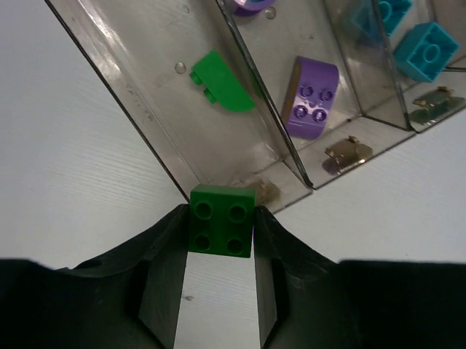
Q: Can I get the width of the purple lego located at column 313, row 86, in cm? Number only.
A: 3.5
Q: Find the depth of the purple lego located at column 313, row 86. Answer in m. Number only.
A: 0.209
